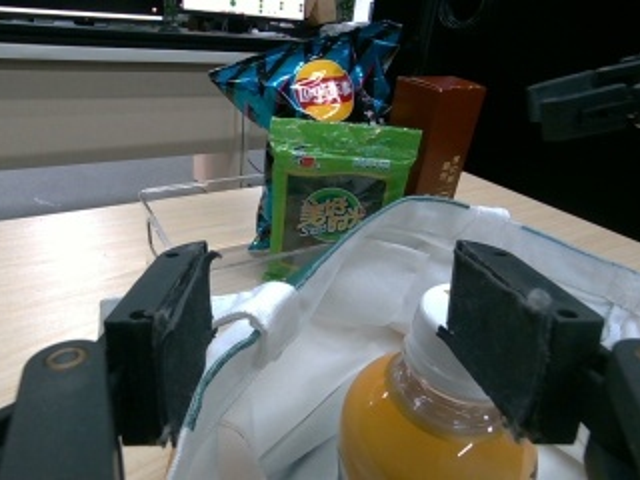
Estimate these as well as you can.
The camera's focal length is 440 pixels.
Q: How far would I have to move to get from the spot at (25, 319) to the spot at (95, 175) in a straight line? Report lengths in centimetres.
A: 215.5 cm.
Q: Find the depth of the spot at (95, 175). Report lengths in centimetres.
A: 222.4 cm.
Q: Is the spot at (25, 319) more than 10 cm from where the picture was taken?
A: Yes.
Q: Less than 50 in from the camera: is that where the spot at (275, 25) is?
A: No.
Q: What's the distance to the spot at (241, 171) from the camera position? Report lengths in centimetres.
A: 182.7 cm.
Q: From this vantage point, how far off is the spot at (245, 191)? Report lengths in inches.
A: 24.4 in.
